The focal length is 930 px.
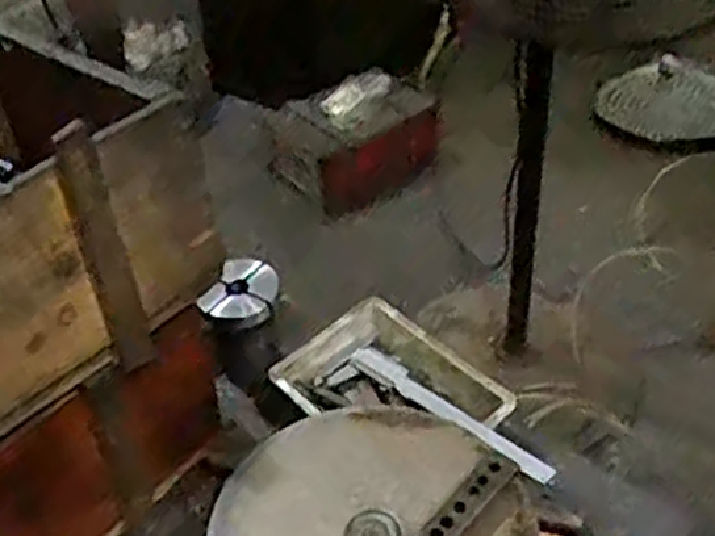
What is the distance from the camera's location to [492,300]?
1779 millimetres

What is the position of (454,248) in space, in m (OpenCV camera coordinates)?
(0.226, -0.045, 2.166)

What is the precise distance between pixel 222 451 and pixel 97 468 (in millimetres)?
132

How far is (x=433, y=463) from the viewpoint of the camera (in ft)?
1.872

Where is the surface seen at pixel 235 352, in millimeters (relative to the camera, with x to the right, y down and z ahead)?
(-104, 72, 801)

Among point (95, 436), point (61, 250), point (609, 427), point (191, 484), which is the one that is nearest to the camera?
point (61, 250)

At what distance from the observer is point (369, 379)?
79.4cm

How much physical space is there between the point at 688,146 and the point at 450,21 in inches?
26.32

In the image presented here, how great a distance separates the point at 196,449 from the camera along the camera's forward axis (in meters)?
0.740

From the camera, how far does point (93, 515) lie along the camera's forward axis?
66.4 centimetres

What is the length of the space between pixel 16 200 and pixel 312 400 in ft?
1.120

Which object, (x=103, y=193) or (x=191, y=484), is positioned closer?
(x=103, y=193)

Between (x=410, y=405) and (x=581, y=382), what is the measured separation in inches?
42.18

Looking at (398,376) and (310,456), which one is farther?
(398,376)

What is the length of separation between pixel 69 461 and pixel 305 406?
0.203 metres

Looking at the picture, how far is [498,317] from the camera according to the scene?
1.799m

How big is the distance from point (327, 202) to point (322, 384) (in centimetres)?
155.2

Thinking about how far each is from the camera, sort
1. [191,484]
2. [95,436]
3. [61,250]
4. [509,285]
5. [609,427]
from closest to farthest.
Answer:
1. [61,250]
2. [95,436]
3. [191,484]
4. [609,427]
5. [509,285]

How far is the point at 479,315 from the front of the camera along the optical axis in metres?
1.819

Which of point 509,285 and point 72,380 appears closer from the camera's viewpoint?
point 72,380

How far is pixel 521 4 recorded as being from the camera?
4.825ft

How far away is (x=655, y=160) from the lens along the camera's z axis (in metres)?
2.242

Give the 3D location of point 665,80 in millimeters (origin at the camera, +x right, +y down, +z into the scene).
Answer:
(762, -463, 2271)
